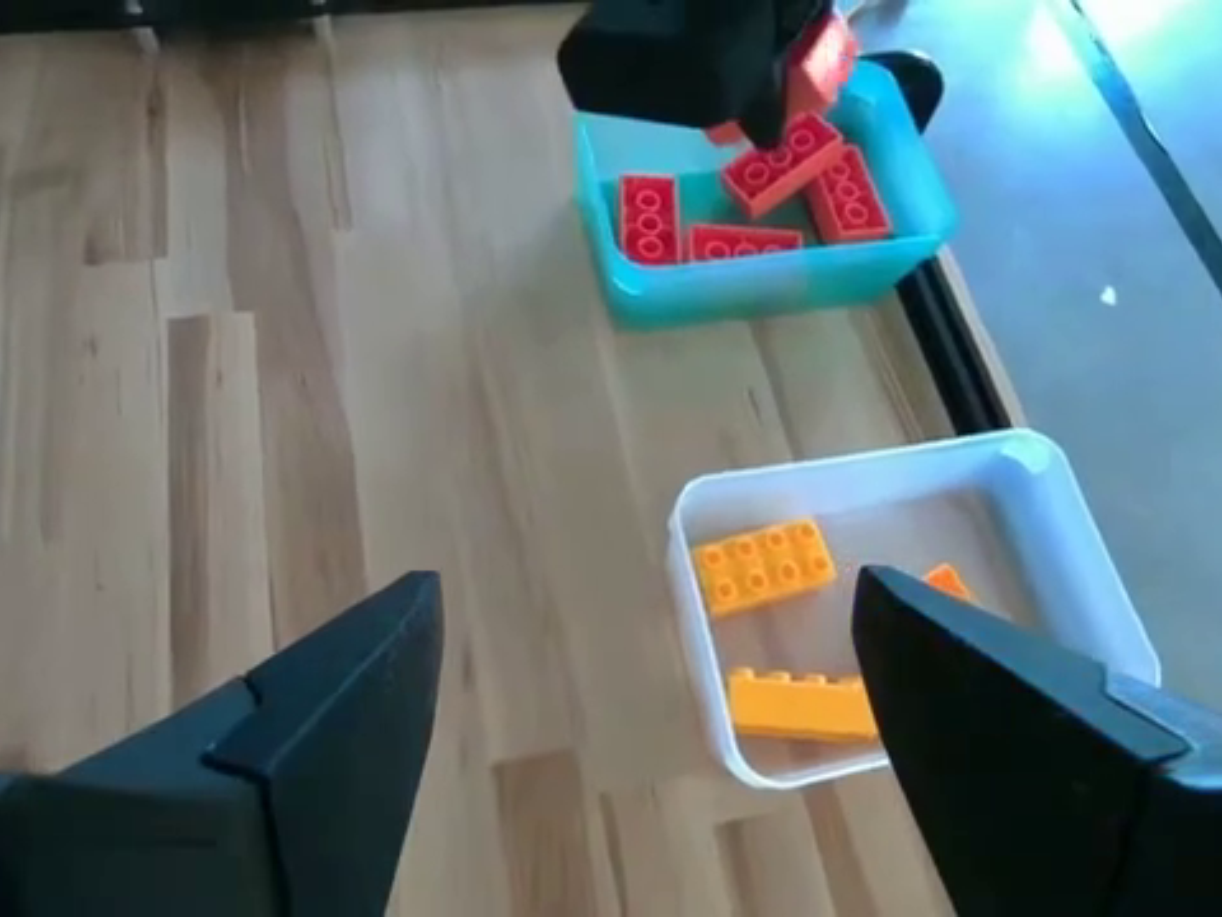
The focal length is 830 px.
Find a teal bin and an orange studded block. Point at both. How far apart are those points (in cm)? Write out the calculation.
Teal bin: at (826, 276), depth ≈ 43.7 cm
Orange studded block: at (770, 174), depth ≈ 47.5 cm
Difference across the image ≈ 7.0 cm
Depth difference = 47.5 − 43.7 = 3.8 cm
Distance = √(difference across the image² + depth difference²) = √(7.0² + 3.8²) = 8.0 cm
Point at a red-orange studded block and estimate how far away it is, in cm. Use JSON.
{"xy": [650, 212], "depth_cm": 45.4}
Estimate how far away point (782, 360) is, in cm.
45.8
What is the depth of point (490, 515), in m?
0.406
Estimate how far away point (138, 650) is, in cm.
36.4
